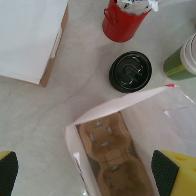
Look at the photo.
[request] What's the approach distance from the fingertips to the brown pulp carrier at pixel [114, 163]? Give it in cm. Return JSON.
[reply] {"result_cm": 17.6}
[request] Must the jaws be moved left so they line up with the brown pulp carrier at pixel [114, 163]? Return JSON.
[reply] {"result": false}
